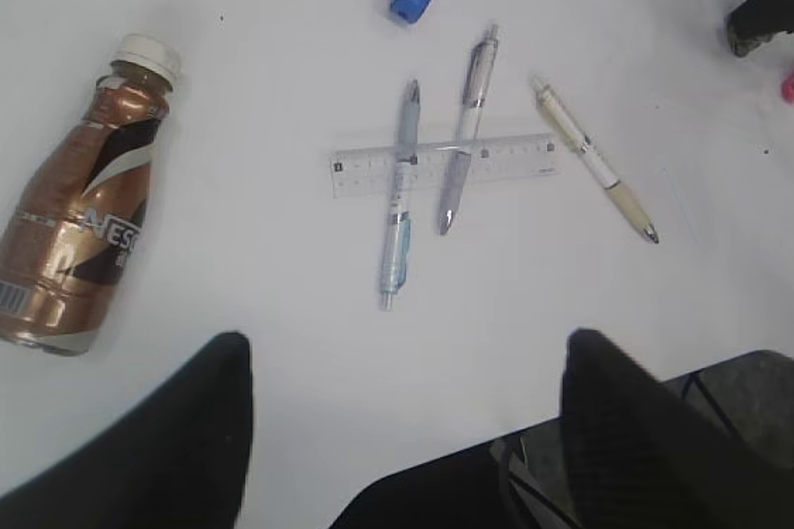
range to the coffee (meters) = 0.33
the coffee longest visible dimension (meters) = 0.16
